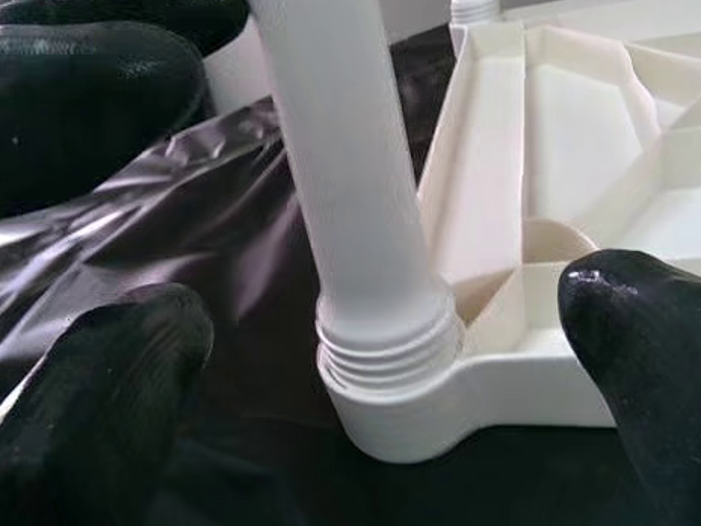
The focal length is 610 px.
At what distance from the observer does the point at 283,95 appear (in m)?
0.160

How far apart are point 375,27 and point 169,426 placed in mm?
113

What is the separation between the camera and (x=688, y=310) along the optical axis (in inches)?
3.03

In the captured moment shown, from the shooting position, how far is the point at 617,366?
3.38 inches

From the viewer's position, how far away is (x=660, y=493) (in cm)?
7.8

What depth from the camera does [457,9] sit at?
0.521 meters

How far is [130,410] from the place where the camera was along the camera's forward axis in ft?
0.235

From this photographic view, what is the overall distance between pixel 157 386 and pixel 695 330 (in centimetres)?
6.7

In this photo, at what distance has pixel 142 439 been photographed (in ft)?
0.243

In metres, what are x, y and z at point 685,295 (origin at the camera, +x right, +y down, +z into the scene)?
(0.044, 0.004, 0.080)

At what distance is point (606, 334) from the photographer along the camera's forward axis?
0.088 m

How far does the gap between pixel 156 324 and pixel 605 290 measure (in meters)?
0.064

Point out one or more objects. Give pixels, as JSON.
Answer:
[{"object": "threaded socket", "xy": [389, 354]}]

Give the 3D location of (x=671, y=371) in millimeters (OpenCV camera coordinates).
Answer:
(38, 13, 74)
